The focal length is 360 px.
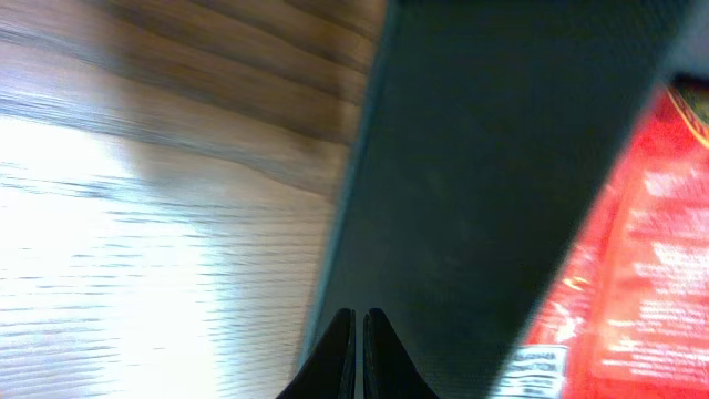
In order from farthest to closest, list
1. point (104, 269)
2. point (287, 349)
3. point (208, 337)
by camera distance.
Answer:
point (287, 349) > point (208, 337) > point (104, 269)

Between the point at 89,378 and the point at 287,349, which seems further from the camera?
the point at 287,349

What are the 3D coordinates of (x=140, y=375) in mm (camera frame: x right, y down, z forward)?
(-81, 65, 132)

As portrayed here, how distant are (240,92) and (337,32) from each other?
1.36 inches

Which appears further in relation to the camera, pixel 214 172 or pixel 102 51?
pixel 214 172

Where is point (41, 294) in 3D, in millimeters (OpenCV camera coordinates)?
(-93, 28, 105)

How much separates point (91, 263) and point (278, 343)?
8.0cm

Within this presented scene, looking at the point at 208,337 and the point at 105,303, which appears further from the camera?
the point at 208,337

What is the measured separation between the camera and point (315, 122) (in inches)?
4.70

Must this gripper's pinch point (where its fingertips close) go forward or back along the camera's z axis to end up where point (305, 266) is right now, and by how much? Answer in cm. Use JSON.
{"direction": "forward", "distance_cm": 4.9}

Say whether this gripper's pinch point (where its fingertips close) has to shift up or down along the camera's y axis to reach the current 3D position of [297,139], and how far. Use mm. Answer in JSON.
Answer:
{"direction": "up", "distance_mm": 54}

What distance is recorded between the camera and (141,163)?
102mm

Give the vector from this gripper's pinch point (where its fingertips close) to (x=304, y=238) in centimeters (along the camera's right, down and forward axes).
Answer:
(-1.9, -1.9, 4.3)

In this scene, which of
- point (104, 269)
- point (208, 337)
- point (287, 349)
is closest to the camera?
point (104, 269)

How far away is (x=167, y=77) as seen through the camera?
0.095m

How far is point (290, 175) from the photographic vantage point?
0.124 meters

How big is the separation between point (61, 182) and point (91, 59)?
34mm

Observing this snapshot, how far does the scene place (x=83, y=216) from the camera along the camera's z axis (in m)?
0.101

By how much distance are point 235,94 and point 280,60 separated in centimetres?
1.7

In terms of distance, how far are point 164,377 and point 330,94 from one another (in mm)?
124

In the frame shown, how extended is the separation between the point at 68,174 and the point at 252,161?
0.048m

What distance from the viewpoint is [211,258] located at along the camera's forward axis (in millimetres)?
124

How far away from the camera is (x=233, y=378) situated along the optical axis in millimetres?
154

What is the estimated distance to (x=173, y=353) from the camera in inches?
5.31

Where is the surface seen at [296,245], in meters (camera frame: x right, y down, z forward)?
(-0.023, 0.017, 0.138)

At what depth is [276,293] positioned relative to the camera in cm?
14.4

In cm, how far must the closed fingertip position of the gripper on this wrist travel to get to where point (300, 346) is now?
8.0
